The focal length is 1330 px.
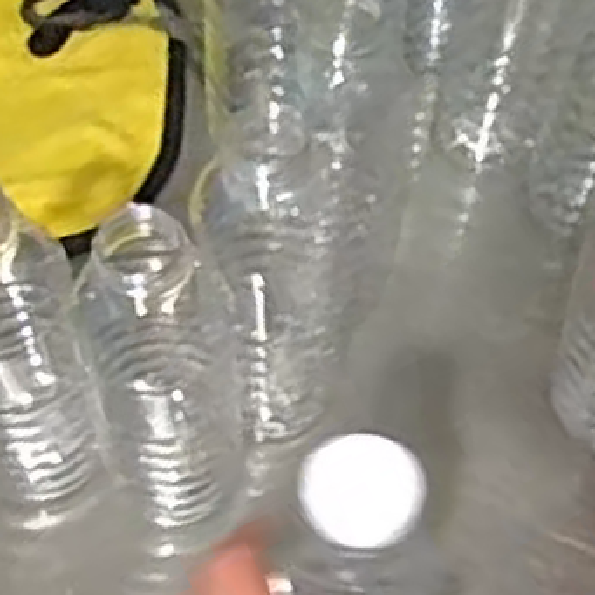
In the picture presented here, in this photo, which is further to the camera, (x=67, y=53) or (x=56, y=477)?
(x=67, y=53)

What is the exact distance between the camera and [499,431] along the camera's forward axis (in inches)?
22.65

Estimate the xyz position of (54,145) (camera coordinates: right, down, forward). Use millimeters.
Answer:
(-118, -73, 650)

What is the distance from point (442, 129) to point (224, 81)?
0.14m

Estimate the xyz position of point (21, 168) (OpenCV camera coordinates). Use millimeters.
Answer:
(-132, -61, 639)

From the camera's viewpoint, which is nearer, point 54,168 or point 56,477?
point 56,477

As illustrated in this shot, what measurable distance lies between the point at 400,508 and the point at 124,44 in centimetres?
38.9

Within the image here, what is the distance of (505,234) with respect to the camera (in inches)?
25.45

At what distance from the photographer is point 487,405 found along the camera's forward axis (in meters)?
0.58

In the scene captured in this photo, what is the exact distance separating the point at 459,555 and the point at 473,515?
0.02m

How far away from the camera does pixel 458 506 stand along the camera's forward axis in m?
0.55

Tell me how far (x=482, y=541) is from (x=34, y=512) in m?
0.19

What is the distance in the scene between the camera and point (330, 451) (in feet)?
1.23

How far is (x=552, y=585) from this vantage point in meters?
0.54

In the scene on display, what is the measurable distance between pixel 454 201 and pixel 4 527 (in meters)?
0.27

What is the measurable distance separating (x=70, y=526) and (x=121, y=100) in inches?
8.92

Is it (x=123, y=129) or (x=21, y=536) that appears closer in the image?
(x=21, y=536)

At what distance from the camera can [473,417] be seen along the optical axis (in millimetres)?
568

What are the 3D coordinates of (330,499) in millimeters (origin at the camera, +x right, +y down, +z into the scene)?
(9, 57, 370)

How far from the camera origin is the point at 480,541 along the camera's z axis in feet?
1.78

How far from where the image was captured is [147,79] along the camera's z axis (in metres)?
0.68
